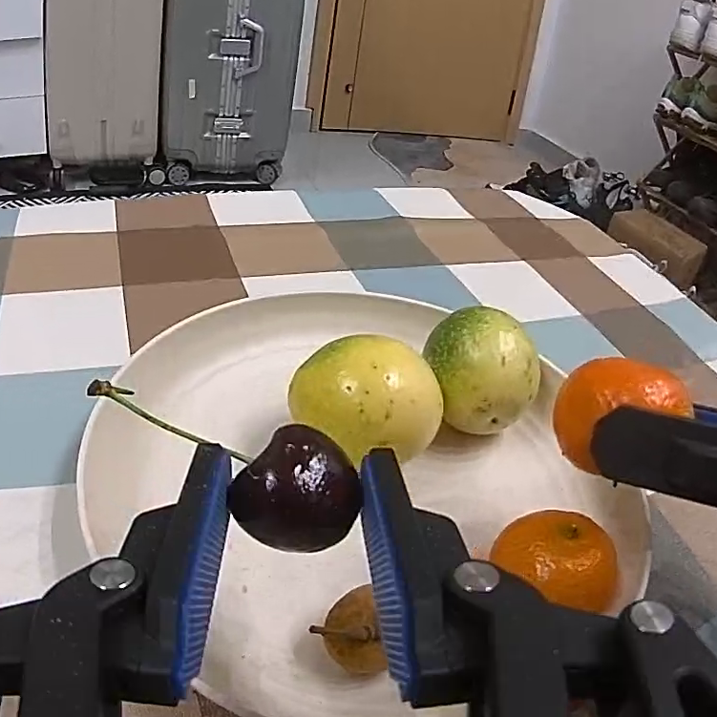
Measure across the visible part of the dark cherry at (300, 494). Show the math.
True size: about 2.8 cm
Edge pixels: (258, 542), (340, 449)
Apparent size = sqrt((340 - 258)^2 + (542 - 449)^2) = 124 px
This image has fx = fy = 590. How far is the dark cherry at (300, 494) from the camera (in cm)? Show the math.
Depth = focal length * true size / apparent size = 590 * 2.8 / 124 = 13.3 cm
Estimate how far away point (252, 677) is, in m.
0.16
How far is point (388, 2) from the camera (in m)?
2.06
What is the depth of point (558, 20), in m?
2.23
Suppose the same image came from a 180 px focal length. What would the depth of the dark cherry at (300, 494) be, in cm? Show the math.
Depth = focal length * true size / apparent size = 180 * 2.8 / 124 = 4.1 cm
